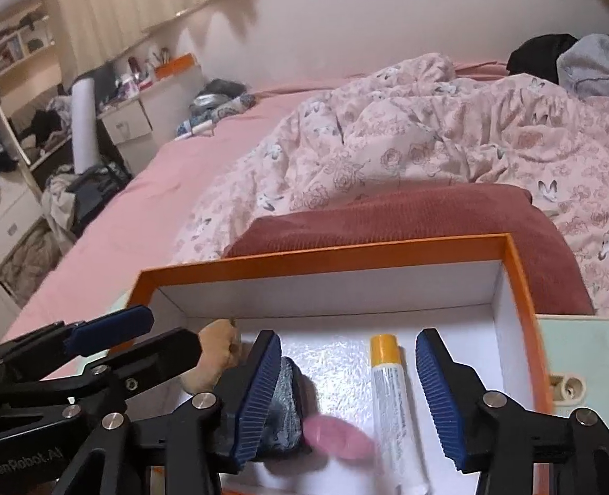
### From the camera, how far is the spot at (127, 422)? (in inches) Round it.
3 in

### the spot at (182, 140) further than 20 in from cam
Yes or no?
yes

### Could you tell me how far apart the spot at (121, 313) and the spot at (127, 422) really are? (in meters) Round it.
0.12 m

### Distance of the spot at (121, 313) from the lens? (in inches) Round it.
7 in

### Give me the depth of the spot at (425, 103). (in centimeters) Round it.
61 cm

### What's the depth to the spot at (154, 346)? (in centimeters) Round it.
12 cm

